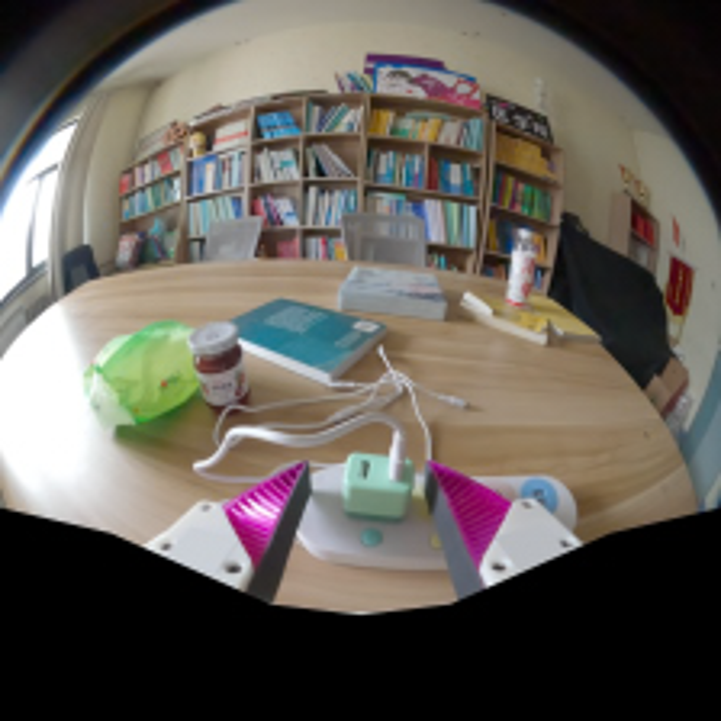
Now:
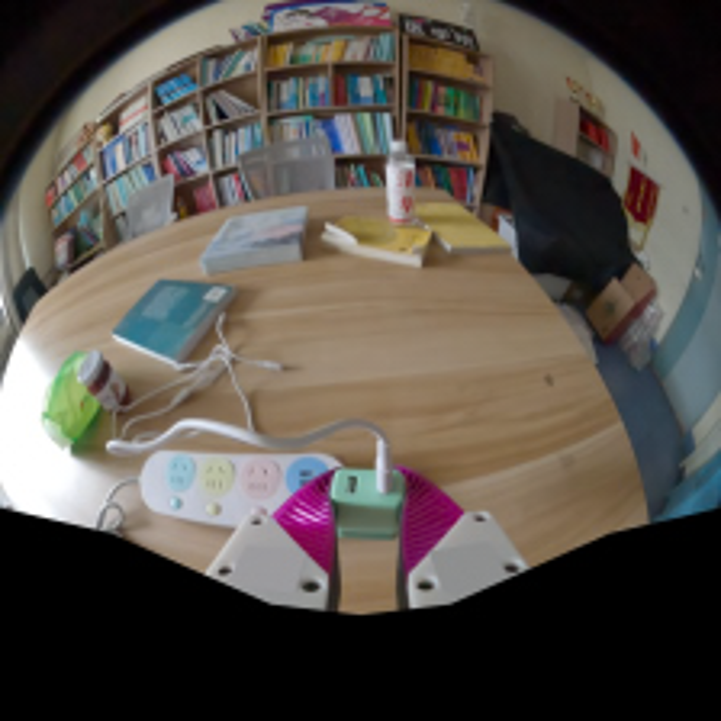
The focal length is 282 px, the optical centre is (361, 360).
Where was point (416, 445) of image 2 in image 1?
[588, 478]
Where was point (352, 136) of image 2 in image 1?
[439, 225]
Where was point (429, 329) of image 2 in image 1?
[570, 393]
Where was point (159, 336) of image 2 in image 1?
[298, 347]
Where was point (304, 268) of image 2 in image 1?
[446, 327]
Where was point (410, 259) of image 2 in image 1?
[537, 336]
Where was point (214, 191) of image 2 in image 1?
[299, 249]
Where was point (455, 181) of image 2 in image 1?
hidden
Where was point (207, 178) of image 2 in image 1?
[294, 234]
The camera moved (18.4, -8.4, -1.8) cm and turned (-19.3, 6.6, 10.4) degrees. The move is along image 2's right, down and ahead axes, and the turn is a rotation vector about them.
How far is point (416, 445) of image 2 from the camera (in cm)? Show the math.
Match in image 1: (588, 478)
Lens distortion: too large to triangulate
Depth ~ 28.6 cm
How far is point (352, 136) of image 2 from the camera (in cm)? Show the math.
Match in image 1: (439, 225)
Lens distortion: too large to triangulate
Depth ~ 131.3 cm
